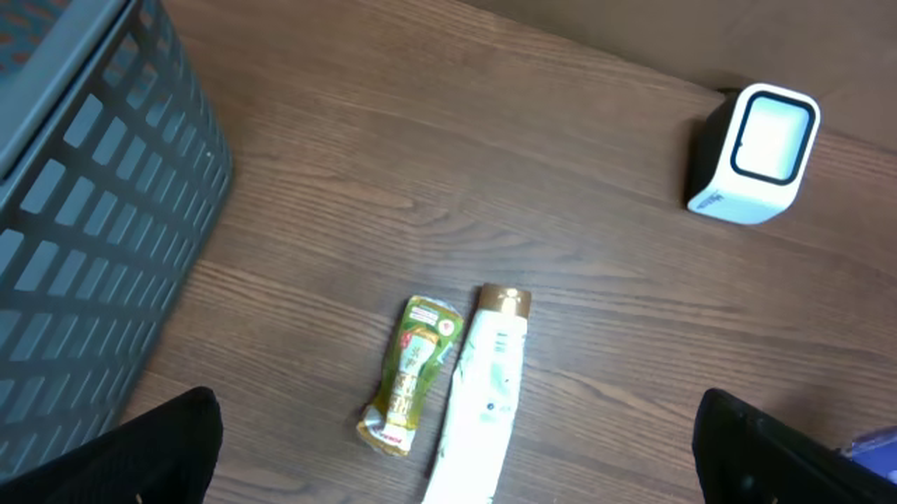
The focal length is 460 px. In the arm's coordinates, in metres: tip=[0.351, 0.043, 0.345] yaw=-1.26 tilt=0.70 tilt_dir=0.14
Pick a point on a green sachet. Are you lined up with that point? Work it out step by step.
Green sachet: pixel (409, 370)
Where the gripper would land if lowered straight down: (399, 375)
Error right in the image ~ 0.008 m
Error up in the image ~ 0.005 m
Image right, in the arm's axes = (cos(yaw), sin(yaw)) = (cos(-1.26), sin(-1.26)) = (0.306, -0.952)
Image up, in the arm's axes = (-sin(yaw), cos(yaw)) = (0.952, 0.306)
Move = error right * image right + error up * image up = 0.008 * (0.306, -0.952) + 0.005 * (0.952, 0.306) = (0.007, -0.006) m
Target = tip + move = (0.351, 0.043) + (0.007, -0.006) = (0.358, 0.037) m
Distance to move = sqrt(0.007**2 + (-0.006)**2) = 0.009 m
Lined up (within 0.02 m)? 0.009 < 0.02, so yes
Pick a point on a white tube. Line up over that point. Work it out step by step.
White tube: pixel (480, 392)
Where the gripper would land if lowered straight down: (399, 375)
Error right in the image ~ 0.072 m
Error up in the image ~ -0.015 m
Image right, in the arm's axes = (cos(yaw), sin(yaw)) = (cos(-1.26), sin(-1.26)) = (0.306, -0.952)
Image up, in the arm's axes = (-sin(yaw), cos(yaw)) = (0.952, 0.306)
Move = error right * image right + error up * image up = 0.072 * (0.306, -0.952) + (-0.015) * (0.952, 0.306) = (0.008, -0.073) m
Target = tip + move = (0.351, 0.043) + (0.008, -0.073) = (0.359, -0.030) m
Distance to move = sqrt(0.008**2 + (-0.073)**2) = 0.073 m
Lined up before the move (within 0.02 m)? 0.073 >= 0.02, so no
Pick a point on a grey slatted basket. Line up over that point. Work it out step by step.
Grey slatted basket: pixel (84, 210)
Where the gripper would land if lowered straight down: (399, 375)
Error right in the image ~ -0.176 m
Error up in the image ~ 0.088 m
Image right, in the arm's axes = (cos(yaw), sin(yaw)) = (cos(-1.26), sin(-1.26)) = (0.306, -0.952)
Image up, in the arm's axes = (-sin(yaw), cos(yaw)) = (0.952, 0.306)
Move = error right * image right + error up * image up = -0.176 * (0.306, -0.952) + 0.088 * (0.952, 0.306) = (0.030, 0.194) m
Target = tip + move = (0.351, 0.043) + (0.030, 0.194) = (0.381, 0.237) m
Distance to move = sqrt(0.030**2 + 0.194**2) = 0.196 m
Lined up before the move (within 0.02 m)? 0.196 >= 0.02, so no
